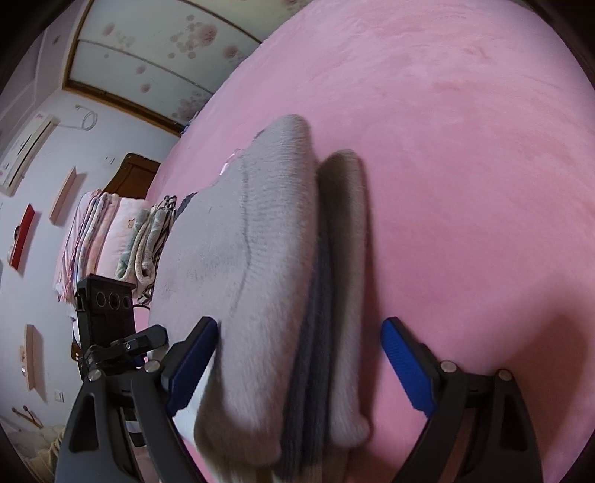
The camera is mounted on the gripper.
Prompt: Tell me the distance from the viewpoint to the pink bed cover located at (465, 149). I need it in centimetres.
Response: Approximately 7.5 centimeters.

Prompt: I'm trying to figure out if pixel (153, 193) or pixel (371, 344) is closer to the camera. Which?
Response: That's pixel (371, 344).

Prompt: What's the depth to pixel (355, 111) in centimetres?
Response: It's about 13.2 centimeters away.

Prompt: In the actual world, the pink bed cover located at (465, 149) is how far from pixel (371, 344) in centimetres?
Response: 9.9 centimeters

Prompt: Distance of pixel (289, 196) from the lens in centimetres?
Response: That's 8.8 centimeters.

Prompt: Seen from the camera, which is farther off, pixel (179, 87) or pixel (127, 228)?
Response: Farther: pixel (179, 87)

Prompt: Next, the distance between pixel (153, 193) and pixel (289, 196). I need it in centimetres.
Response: I get 181.1 centimeters.

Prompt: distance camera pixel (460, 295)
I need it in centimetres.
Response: Around 6.8 centimeters.

